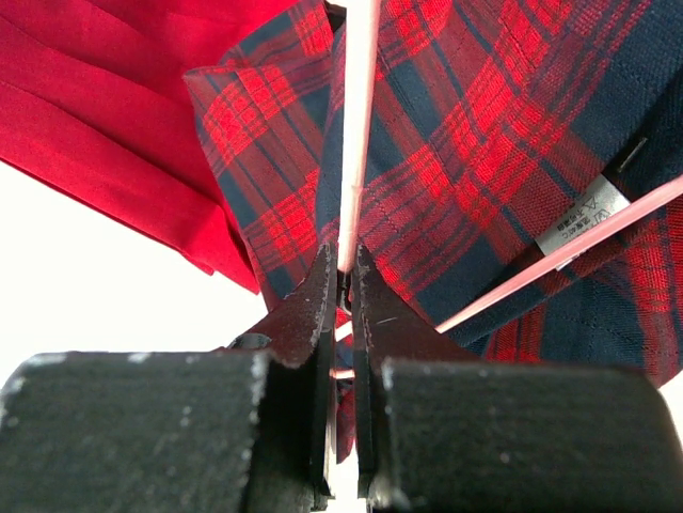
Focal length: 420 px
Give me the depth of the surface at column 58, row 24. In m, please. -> 0.320 meters
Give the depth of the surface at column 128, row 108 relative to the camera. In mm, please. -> 352 millimeters
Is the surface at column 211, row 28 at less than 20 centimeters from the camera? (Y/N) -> N
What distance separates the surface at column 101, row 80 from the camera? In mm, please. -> 340 millimeters
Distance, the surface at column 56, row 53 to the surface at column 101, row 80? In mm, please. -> 32 millimeters
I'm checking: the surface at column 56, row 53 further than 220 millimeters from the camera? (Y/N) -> Y
